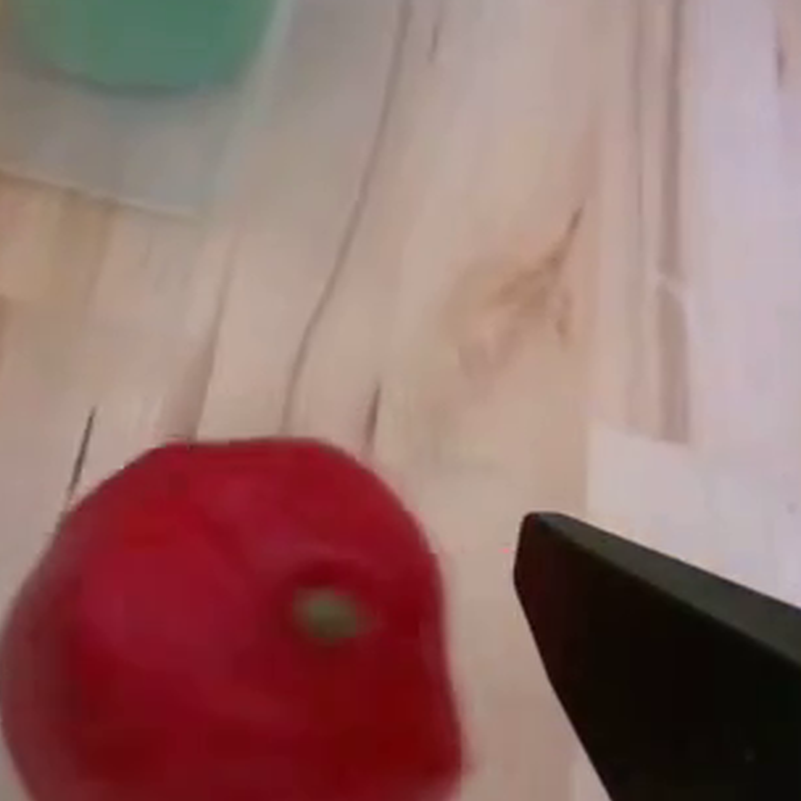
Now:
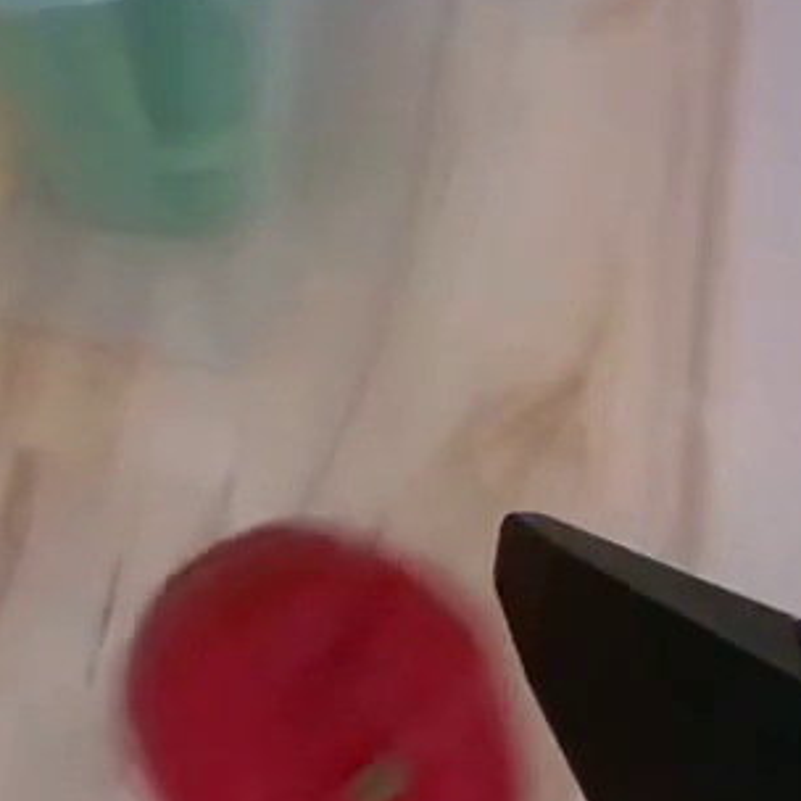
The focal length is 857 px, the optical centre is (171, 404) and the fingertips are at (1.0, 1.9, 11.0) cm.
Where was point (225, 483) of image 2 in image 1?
[209, 337]
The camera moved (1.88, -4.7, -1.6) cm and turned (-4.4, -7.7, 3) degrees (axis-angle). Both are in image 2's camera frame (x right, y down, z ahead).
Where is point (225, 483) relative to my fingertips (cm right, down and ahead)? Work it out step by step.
Same point in image 1: (209, 337)
Lens distortion: small
With the camera's turn undone = (209, 337) rotated by (4.4, 7.7, -3) degrees = (321, 264)
Parallax in y = 264 - 483 = -219 px
Pixels from centre = 264 - 404 = -140 px
Depth = (focal length · move down - pixels from centre · move ahead) / parallax = (857 · (-4.7) - (-140) · (-1.6)) / (-219) = (-4027.9 - 224) / (-219) = -4251.9 / (-219) = 19.4 cm
Right of the camera = (x - centre x) · depth / focal length = (225 - 171) · 19.4 / 857 = 1.2 cm
Down from the camera = (y - centre y) · depth / focal length = (483 - 404) · 19.4 / 857 = 1.8 cm
From the fingertips = (right, down, depth) - fingertips = (1.2, 1.8, 19.4) - (1.0, 1.9, 11.0) = (0.2, -0.1, 8.4) cm
If I closed now, would that point be between the fingertips? no
